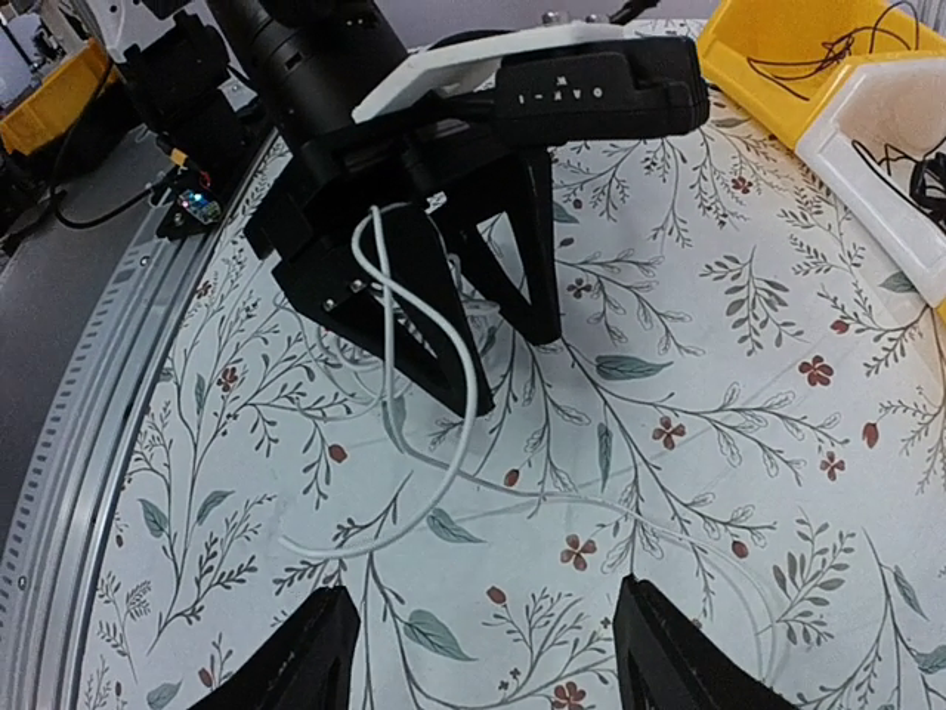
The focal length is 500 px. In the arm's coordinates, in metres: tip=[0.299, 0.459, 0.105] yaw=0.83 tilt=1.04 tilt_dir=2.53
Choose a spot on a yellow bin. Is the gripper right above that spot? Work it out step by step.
Yellow bin: pixel (760, 30)
Where the gripper would land: (535, 624)
Error right in the image ~ 0.205 m
Error up in the image ~ 0.334 m
Image right, in the arm's axes = (cos(yaw), sin(yaw)) = (cos(0.83), sin(0.83)) = (0.675, 0.738)
Image up, in the arm's axes = (-sin(yaw), cos(yaw)) = (-0.738, 0.675)
Move = error right * image right + error up * image up = 0.205 * (0.675, 0.738) + 0.334 * (-0.738, 0.675) = (-0.108, 0.377) m
Goal = tip + move = (0.299, 0.459) + (-0.108, 0.377) = (0.191, 0.836) m
Length of the move = sqrt((-0.108)**2 + 0.377**2) = 0.392 m
Lined up (within 0.02 m)? 0.392 >= 0.02, so no
